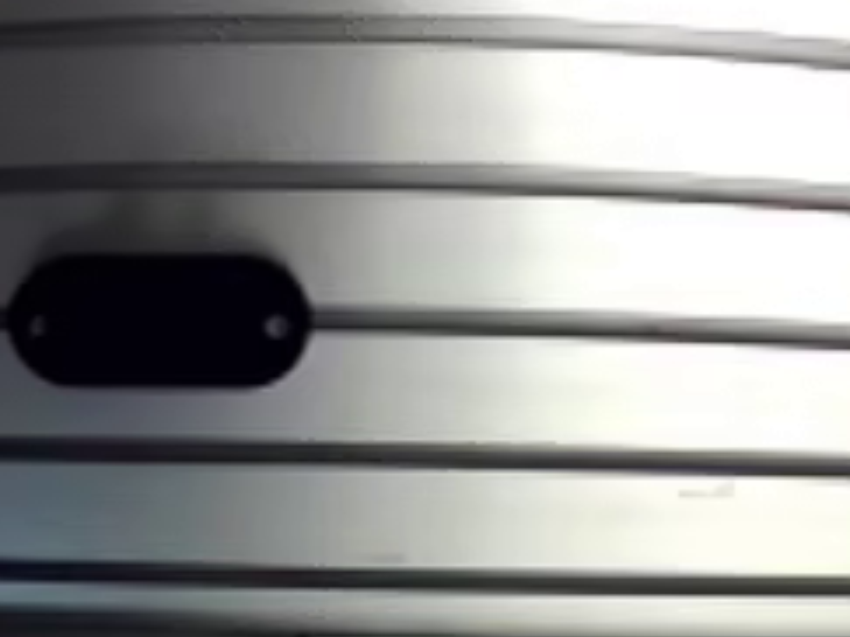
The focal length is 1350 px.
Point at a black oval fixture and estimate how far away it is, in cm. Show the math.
Location: (124, 323)
Opposite edges: (8, 322), (309, 322)
Span in pixels = 309 − 8 = 301 px
Real span ≈ 10.4 cm
Distance = focal length × real span ÷ span in pixels = 1350 × 10.4 ÷ 301 = 46.6 cm
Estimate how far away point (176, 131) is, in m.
0.430
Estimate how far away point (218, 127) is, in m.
0.430
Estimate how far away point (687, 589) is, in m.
0.505
